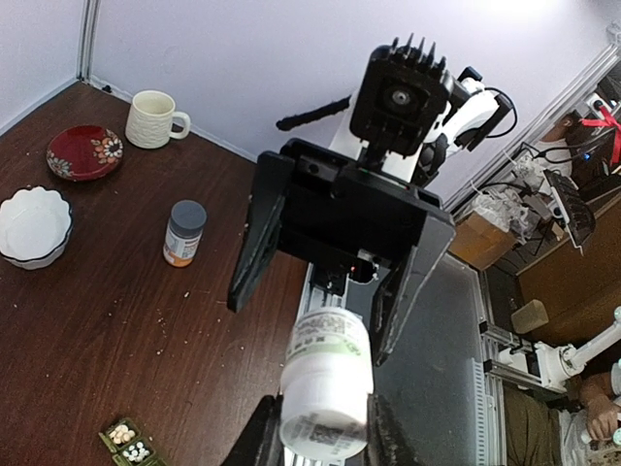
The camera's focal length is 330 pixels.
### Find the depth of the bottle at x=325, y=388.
0.081 m

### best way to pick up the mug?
Grip it gently by the handle or rim.

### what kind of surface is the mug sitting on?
It's on a dark brown, wood-look tabletop.

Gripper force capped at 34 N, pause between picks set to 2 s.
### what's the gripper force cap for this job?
34 N

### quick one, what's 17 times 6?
102

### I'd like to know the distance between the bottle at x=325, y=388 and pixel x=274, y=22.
0.669 m

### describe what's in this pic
A white bottle is held near the camera, with another robot gripper behind it and a mug, two dishes, a small bottle and a little tray of small pieces on a dark table.

